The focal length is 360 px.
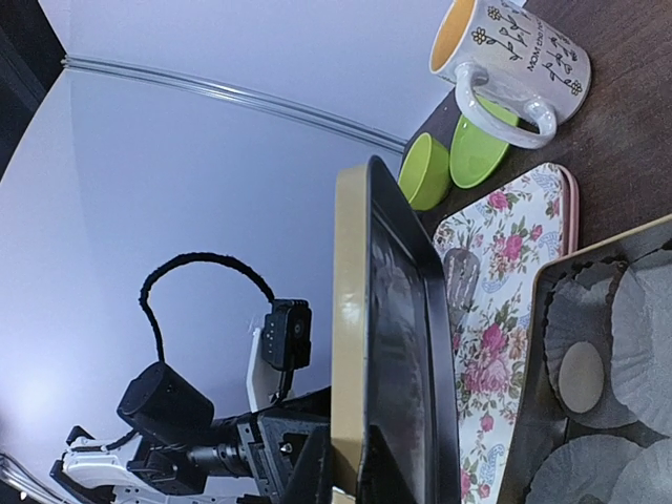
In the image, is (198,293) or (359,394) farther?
(198,293)

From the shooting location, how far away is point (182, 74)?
0.728m

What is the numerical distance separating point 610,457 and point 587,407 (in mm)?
33

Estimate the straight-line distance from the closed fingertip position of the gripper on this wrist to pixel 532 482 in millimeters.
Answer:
141

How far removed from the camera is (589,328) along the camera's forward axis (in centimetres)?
16.6

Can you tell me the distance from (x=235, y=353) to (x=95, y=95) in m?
0.722

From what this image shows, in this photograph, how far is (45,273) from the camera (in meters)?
0.585

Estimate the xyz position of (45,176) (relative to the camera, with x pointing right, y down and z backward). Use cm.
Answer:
(-69.3, -17.1, -62.3)

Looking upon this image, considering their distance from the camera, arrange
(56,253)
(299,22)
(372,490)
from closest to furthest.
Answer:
(372,490) < (299,22) < (56,253)

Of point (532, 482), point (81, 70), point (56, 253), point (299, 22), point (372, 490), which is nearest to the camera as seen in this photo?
point (372, 490)

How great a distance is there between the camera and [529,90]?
22.7 cm

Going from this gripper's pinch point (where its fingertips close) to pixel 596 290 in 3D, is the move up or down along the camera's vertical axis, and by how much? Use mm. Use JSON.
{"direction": "up", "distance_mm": 31}

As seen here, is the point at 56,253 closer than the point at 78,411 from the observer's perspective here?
No

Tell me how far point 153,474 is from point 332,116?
0.757m

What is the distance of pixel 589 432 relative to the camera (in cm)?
14.4

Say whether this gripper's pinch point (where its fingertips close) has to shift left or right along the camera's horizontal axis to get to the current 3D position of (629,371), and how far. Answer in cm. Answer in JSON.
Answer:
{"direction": "right", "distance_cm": 15.2}

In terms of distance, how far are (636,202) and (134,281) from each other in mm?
766

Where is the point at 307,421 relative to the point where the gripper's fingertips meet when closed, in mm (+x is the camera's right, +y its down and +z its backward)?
(-22, 47, -103)

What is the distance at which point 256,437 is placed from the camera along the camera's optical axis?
208 millimetres

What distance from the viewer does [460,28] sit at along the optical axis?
0.265 meters

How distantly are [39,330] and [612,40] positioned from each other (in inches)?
39.14

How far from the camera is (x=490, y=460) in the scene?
0.705 ft

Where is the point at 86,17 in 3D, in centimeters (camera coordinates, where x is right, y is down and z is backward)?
(-57.9, -52.8, -54.3)

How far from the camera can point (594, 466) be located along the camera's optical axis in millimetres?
130

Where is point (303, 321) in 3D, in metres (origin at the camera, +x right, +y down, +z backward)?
(-0.028, 0.055, -0.267)

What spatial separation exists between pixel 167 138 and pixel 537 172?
0.742 metres

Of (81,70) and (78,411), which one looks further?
(81,70)
